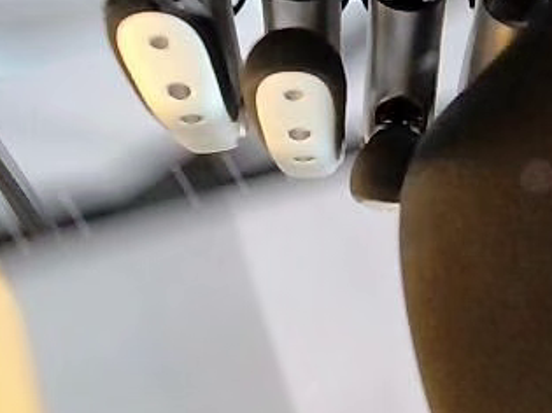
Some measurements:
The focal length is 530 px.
depth from camera for point column 496, row 338
[A] 0.223 meters
[B] 0.126 meters
[C] 0.071 meters
Answer: C
depth from camera for point column 516, row 391
[A] 0.069 meters
[B] 0.036 meters
[C] 0.010 meters
[D] 0.019 meters
Answer: A
depth from camera for point column 326, row 6
[A] 0.030 meters
[B] 0.057 meters
[C] 0.211 meters
[D] 0.110 meters
Answer: D
depth from camera for point column 465, row 114
[A] 0.356 meters
[B] 0.038 meters
[C] 0.169 meters
[D] 0.080 meters
Answer: D
depth from camera for point column 318, row 93
[A] 0.107 meters
[B] 0.051 meters
Answer: A
